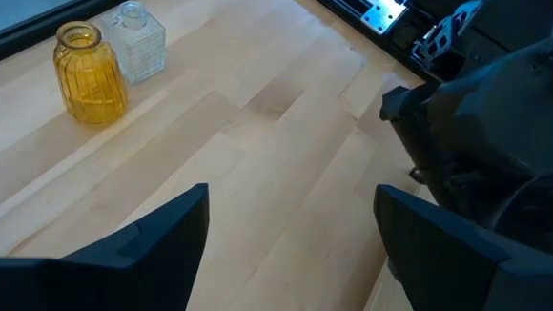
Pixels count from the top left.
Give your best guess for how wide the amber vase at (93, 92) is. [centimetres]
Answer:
5.7
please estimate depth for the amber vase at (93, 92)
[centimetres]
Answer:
31.6
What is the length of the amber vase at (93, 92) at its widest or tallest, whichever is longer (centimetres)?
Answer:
11.2
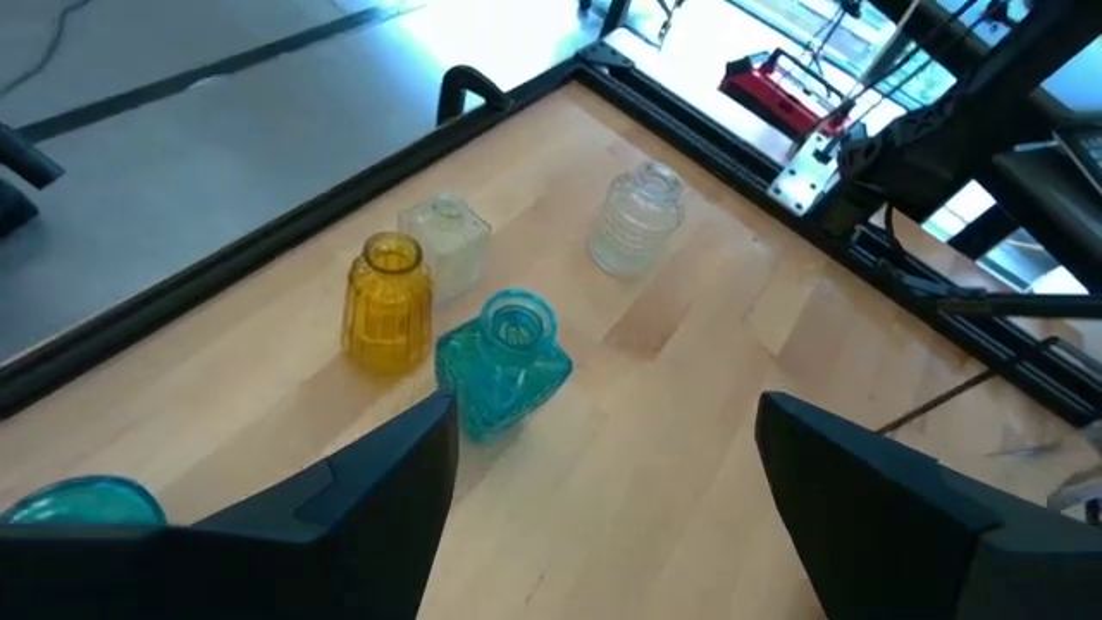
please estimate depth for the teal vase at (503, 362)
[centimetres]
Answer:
33.8
